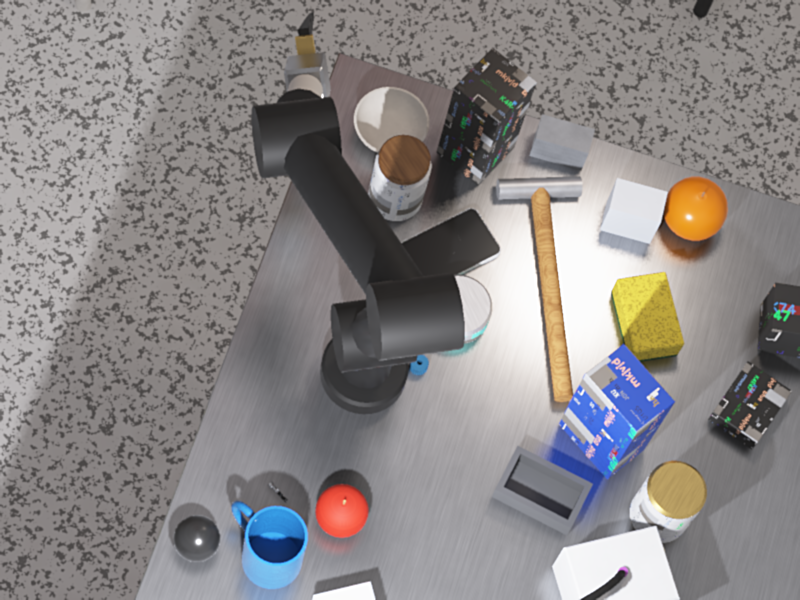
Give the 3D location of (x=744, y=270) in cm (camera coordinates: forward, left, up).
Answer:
(295.2, -45.2, 3.9)

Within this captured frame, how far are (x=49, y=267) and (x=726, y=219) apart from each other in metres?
1.317

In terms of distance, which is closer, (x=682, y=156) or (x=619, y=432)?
(x=619, y=432)

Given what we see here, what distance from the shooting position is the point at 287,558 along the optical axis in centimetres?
273.4

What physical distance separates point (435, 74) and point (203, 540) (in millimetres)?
1539

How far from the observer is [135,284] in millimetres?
3808

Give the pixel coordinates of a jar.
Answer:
(400, 177)

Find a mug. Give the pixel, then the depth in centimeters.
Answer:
(271, 544), 273.8 centimeters

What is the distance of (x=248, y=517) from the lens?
2.665m

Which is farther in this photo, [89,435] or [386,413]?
[89,435]

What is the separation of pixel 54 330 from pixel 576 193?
1163mm

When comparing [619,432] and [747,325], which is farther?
[747,325]

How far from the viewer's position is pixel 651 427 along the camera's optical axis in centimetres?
271.2

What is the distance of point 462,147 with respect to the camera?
2.905 meters

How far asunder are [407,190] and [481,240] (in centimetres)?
14.2

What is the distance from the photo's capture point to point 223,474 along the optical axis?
2770 millimetres

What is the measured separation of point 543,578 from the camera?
2.763 meters

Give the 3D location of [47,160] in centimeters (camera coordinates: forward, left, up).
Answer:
(387.9, 60.7, 24.0)

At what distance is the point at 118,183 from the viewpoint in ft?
12.717
